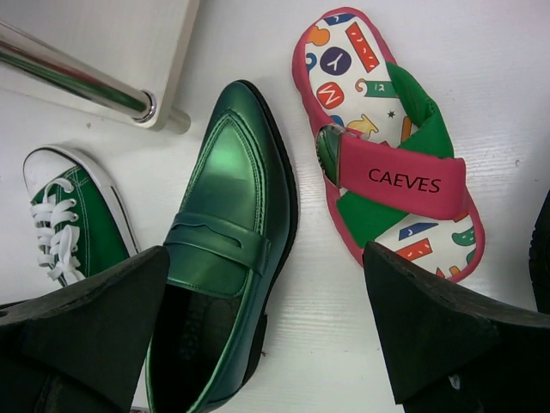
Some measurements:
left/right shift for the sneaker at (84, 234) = Left 19.7 cm.
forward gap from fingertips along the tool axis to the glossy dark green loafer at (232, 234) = 8.5 cm.
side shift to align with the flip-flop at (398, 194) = Right 8.9 cm.
